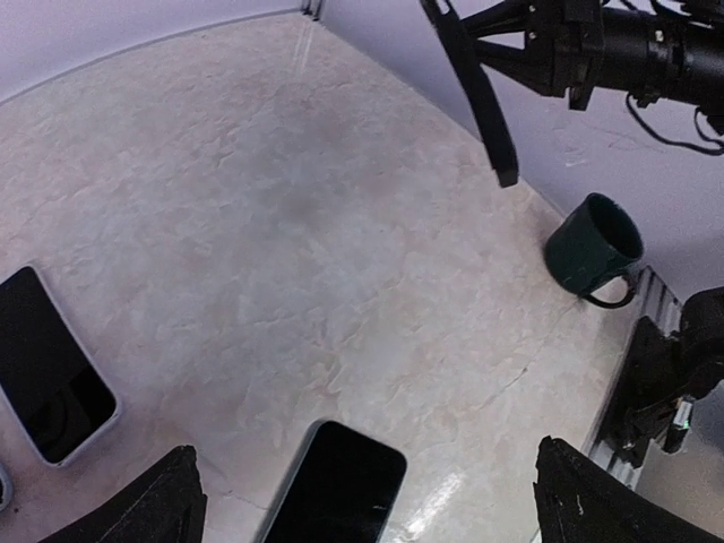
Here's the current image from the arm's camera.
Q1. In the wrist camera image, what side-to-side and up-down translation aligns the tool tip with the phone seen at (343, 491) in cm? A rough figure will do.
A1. You'd go 1 cm left and 15 cm down.

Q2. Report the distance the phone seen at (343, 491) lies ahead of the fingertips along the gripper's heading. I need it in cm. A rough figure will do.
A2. Estimated 9 cm.

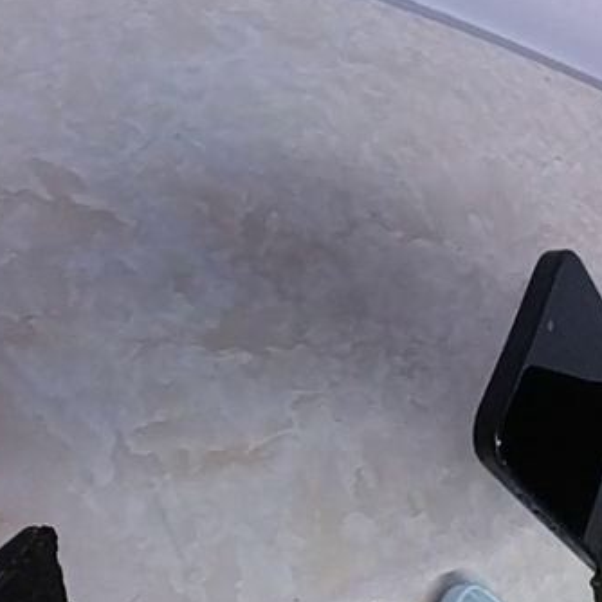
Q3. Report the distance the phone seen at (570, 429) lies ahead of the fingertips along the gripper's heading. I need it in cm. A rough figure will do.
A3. Estimated 7 cm.

